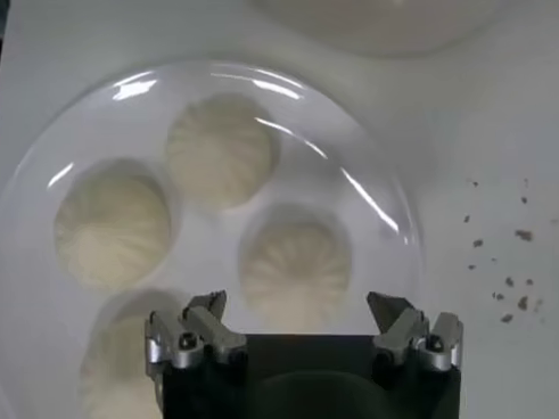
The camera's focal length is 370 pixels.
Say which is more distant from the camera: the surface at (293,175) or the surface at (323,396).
surface at (293,175)

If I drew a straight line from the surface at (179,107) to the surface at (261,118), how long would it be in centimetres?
6.4

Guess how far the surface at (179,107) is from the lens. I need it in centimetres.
28.9

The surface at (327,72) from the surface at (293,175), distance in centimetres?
9.7

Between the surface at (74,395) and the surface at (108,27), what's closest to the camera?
surface at (74,395)

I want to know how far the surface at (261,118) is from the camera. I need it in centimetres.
29.5

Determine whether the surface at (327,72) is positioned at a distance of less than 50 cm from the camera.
Yes

